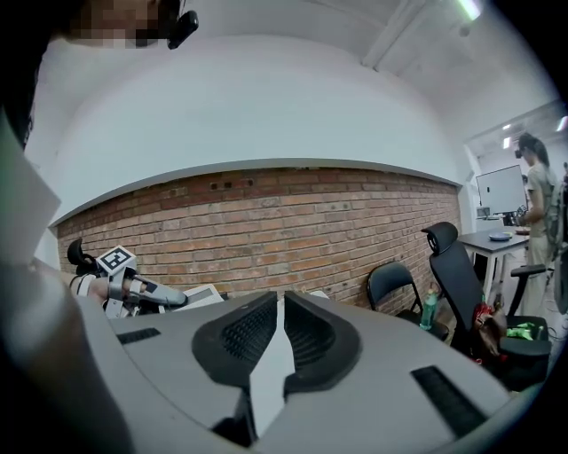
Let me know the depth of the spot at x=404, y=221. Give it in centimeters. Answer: Around 86.9 cm.
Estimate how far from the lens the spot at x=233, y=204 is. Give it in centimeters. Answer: About 67.7 cm.
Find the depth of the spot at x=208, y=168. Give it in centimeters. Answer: 55.9 cm or so.
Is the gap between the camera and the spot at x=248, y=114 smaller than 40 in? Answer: Yes.
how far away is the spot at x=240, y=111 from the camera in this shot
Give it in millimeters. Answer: Looks like 561 mm.
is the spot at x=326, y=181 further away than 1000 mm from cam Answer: No.
